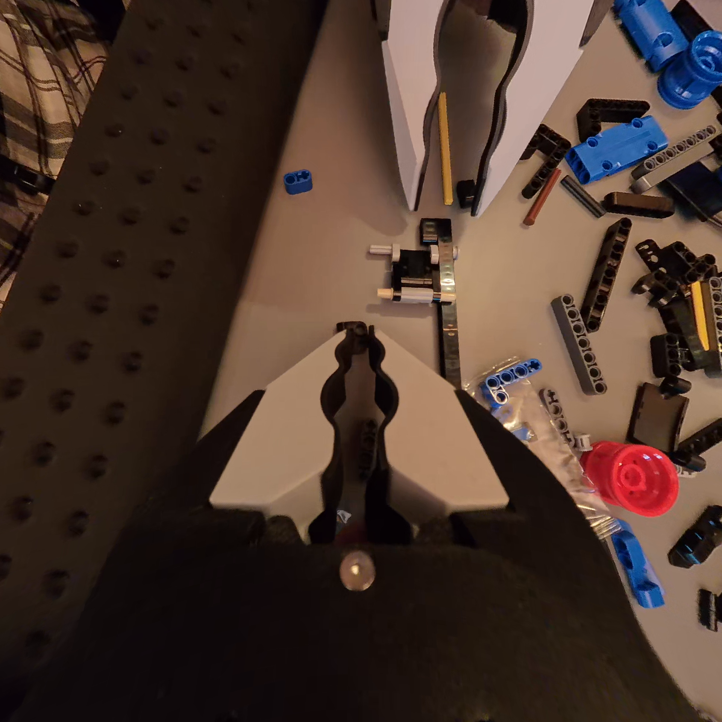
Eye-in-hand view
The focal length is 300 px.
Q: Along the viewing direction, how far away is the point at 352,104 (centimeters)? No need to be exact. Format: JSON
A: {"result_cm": 18}
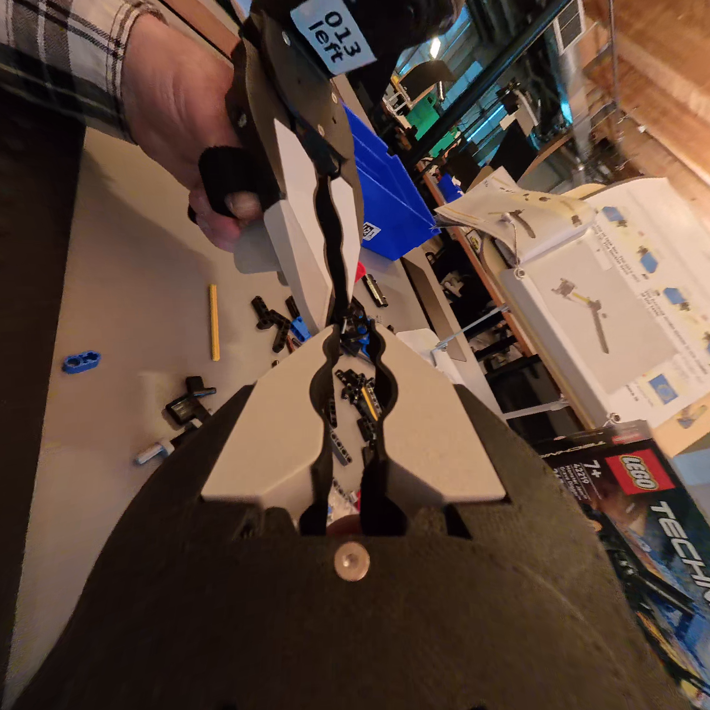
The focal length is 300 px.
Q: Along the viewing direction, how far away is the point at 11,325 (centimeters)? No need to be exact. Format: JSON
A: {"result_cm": 14}
